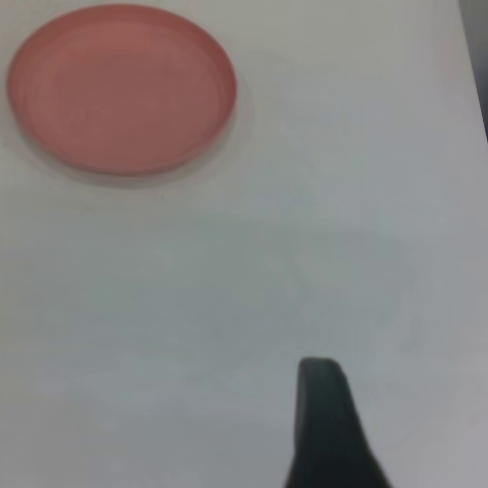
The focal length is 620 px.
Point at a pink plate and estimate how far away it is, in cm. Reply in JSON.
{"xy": [122, 88], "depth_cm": 57.9}
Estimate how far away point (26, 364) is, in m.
0.442
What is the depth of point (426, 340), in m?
0.473
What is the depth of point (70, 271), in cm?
48.2
